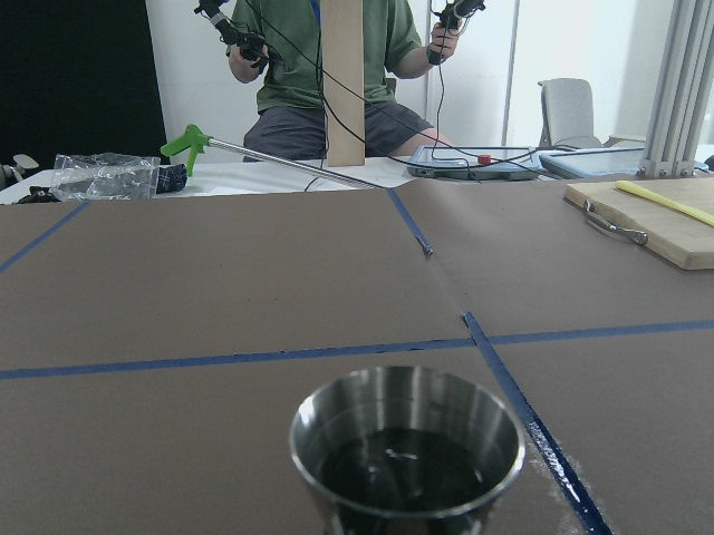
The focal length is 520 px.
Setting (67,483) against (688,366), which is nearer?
(67,483)

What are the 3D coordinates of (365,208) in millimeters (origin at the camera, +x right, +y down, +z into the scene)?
(10, -76, 638)

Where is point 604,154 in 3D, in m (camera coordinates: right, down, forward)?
(0.588, -0.278, 1.237)

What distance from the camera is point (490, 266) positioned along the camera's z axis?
0.47 metres

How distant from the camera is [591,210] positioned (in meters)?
0.59

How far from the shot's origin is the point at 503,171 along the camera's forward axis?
3.715 ft

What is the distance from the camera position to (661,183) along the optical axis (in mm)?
657

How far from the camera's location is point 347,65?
1216 millimetres

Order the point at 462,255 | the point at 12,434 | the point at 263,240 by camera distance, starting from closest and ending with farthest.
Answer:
the point at 12,434
the point at 462,255
the point at 263,240

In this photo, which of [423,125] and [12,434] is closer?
[12,434]

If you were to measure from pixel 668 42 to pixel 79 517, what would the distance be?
2.627ft

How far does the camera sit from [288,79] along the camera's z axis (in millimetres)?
1545

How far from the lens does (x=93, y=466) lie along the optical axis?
259 mm

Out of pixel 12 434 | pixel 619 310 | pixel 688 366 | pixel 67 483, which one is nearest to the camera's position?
pixel 67 483

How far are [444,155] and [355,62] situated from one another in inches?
11.89

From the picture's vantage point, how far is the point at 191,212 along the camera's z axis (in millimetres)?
638

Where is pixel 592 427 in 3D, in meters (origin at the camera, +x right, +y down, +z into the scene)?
(0.126, 0.084, 0.277)

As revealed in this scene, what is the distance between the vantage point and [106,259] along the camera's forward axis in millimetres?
505

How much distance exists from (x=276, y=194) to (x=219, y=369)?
40.6 centimetres

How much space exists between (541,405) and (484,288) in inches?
5.96

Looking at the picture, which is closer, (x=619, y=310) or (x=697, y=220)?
(x=619, y=310)

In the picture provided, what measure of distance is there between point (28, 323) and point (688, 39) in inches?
31.33

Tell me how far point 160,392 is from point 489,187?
53.1cm
